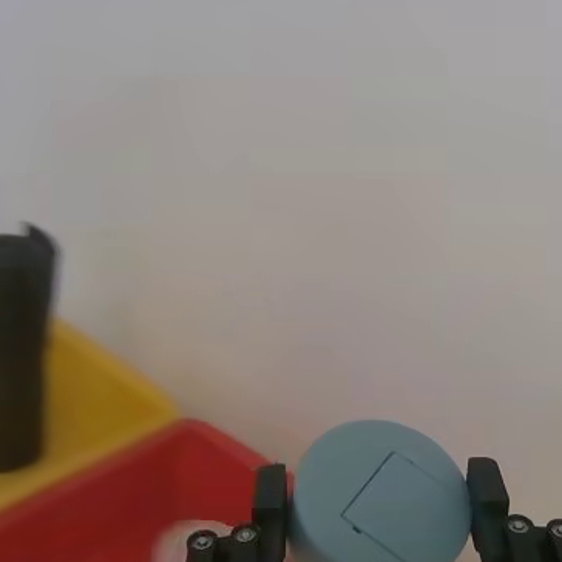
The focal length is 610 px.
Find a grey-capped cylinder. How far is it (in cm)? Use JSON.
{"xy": [382, 497], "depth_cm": 16.1}
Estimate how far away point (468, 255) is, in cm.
35.8
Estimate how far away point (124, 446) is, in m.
0.346
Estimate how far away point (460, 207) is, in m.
0.352
